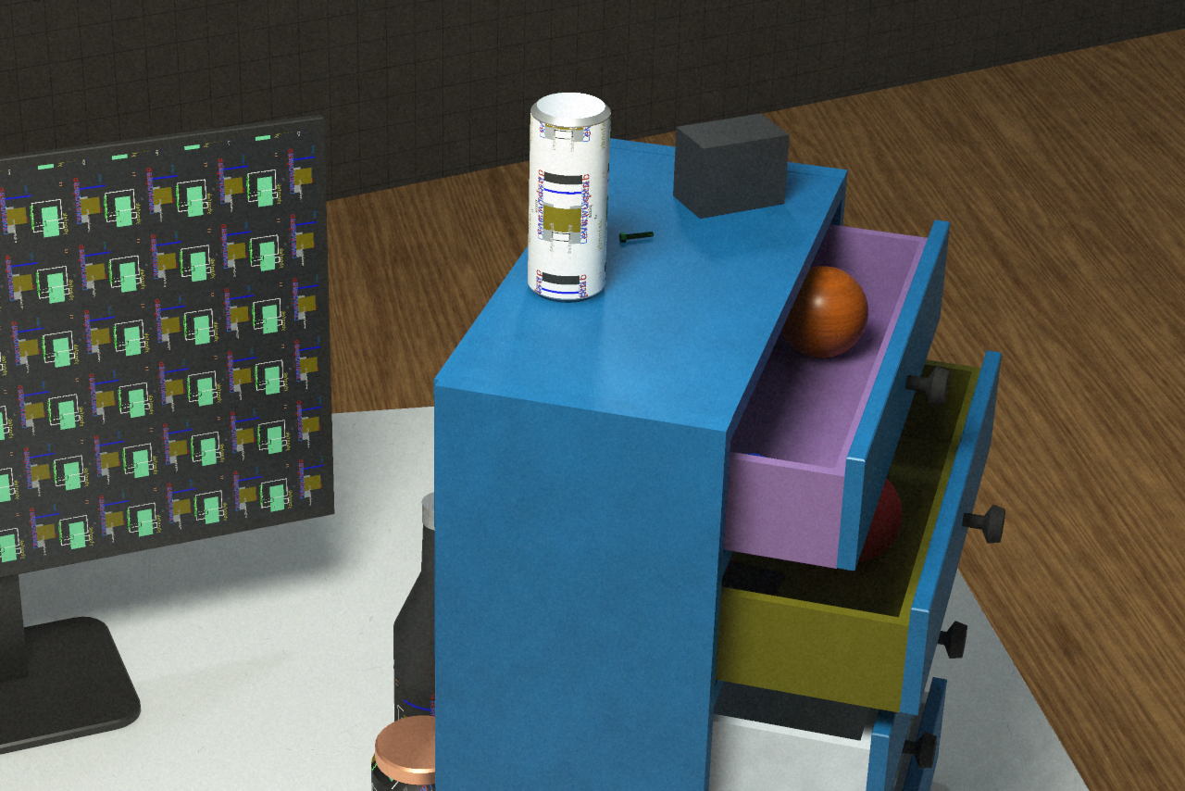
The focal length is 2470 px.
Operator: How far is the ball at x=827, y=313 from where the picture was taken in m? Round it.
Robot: The camera is separated from the ball at x=827, y=313 by 1.8 metres.
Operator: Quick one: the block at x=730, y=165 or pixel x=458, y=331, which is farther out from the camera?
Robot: Comparing pixel x=458, y=331 with the block at x=730, y=165, the object at greater depth is pixel x=458, y=331.
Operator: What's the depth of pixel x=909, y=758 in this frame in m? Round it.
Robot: From the viewpoint of this photo, pixel x=909, y=758 is 2.0 metres away.
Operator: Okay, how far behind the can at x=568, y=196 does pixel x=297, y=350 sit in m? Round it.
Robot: The depth of pixel x=297, y=350 exceeds that of the can at x=568, y=196 by 0.5 metres.
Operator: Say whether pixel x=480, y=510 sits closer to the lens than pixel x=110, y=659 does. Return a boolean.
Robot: true
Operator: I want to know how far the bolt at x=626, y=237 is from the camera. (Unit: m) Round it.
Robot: In camera coordinates, the bolt at x=626, y=237 has a depth of 1.8 metres.
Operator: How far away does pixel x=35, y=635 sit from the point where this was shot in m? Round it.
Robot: From the lens, pixel x=35, y=635 is about 2.2 metres away.
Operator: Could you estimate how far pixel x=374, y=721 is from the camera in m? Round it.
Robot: The range from the camera to pixel x=374, y=721 is 2.1 metres.
